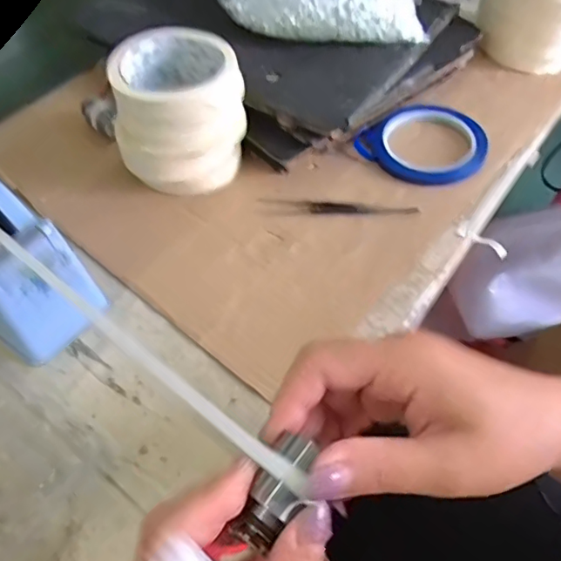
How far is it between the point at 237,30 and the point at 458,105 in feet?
0.751

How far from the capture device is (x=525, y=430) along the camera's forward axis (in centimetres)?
21.5

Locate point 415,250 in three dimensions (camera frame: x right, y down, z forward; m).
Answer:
(0.107, -0.024, 0.429)

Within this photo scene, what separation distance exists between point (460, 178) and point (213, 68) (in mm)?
228

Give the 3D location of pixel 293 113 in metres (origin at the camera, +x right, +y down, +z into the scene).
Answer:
(0.011, -0.142, 0.461)

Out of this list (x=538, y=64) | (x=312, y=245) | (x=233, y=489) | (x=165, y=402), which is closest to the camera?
(x=233, y=489)

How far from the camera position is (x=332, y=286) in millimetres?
413

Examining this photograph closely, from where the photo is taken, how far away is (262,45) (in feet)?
1.690

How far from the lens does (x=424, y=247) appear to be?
1.413 ft

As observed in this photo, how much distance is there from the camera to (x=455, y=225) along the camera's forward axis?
0.445m

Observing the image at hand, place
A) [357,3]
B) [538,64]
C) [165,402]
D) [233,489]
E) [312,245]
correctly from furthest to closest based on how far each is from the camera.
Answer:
[538,64], [357,3], [312,245], [165,402], [233,489]

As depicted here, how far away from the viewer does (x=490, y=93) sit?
53.0 centimetres

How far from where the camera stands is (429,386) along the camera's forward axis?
0.694 ft

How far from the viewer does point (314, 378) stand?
0.735 ft

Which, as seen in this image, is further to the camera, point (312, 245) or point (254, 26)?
point (254, 26)

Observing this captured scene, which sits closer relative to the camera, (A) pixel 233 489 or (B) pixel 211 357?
(A) pixel 233 489

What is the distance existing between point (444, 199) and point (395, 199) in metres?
0.042

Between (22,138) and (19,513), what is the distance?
34.8 cm

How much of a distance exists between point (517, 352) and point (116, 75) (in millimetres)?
827

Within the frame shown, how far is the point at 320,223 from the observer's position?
44.8 cm

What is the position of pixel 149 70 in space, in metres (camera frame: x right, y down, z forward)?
(-0.109, -0.175, 0.451)

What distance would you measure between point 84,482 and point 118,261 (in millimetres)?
173
